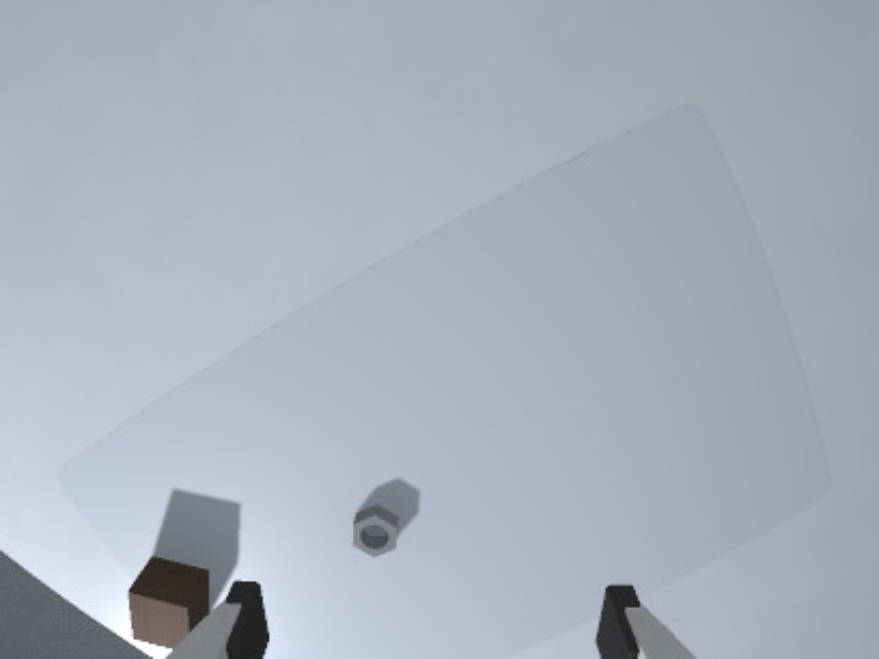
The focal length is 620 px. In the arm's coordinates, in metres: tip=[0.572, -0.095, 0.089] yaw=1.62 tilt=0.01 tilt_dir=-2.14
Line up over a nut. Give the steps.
Nut: at (369, 541)
Where the gripper would land: (436, 427)
Error right in the image ≈ -0.030 m
Error up in the image ≈ -0.054 m
Image right, in the arm's axes = (cos(yaw), sin(yaw)) = (cos(1.62), sin(1.62)) = (-0.049, 0.999)
Image up, in the arm's axes = (-sin(yaw), cos(yaw)) = (-0.999, -0.049)
Move = error right × image right + error up × image up = -0.030 × (-0.049, 0.999) + (-0.054) × (-0.999, -0.049) = (0.055, -0.027) m
Goal = tip + move = (0.572, -0.095) + (0.055, -0.027) = (0.627, -0.122) m
Distance to move = √(0.055² + (-0.027)²) = 0.061 m
Already lined up (within 0.02 m)? 0.061 ≥ 0.02, so no
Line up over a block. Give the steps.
Block: at (166, 601)
Where the gripper would land: (436, 427)
Error right in the image ≈ -0.123 m
Error up in the image ≈ -0.077 m
Image right, in the arm's axes = (cos(yaw), sin(yaw)) = (cos(1.62), sin(1.62)) = (-0.049, 0.999)
Image up, in the arm's axes = (-sin(yaw), cos(yaw)) = (-0.999, -0.049)
Move = error right × image right + error up × image up = -0.123 × (-0.049, 0.999) + (-0.077) × (-0.999, -0.049) = (0.083, -0.119) m
Goal = tip + move = (0.572, -0.095) + (0.083, -0.119) = (0.655, -0.214) m
Distance to move = √(0.083² + (-0.119)²) = 0.145 m
Already lined up (within 0.02 m)? 0.145 ≥ 0.02, so no
